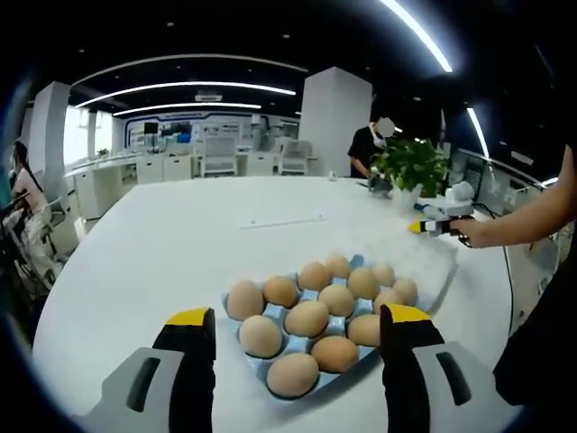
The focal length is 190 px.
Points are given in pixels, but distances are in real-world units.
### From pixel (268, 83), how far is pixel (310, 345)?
525.4 cm

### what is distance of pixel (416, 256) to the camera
33.2 cm

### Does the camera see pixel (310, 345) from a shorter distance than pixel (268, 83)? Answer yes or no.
yes

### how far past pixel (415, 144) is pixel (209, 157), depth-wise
150.6 cm

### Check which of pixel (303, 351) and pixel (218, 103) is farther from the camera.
pixel (218, 103)

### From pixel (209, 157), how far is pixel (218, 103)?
421.0 cm

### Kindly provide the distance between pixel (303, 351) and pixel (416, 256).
31.0 cm

